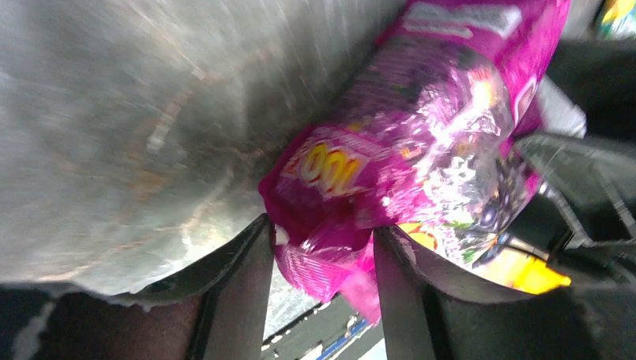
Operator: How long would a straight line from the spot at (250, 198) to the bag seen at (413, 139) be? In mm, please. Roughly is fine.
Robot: 77 mm.
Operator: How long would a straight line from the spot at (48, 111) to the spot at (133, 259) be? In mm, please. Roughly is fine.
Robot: 62 mm.
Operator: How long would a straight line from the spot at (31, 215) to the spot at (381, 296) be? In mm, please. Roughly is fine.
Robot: 117 mm.
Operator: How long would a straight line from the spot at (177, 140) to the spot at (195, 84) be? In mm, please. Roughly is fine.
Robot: 21 mm.
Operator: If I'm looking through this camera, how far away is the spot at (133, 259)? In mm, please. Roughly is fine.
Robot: 134 mm.
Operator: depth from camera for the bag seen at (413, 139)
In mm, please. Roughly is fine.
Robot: 129 mm.
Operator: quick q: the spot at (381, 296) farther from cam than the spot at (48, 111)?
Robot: Yes.
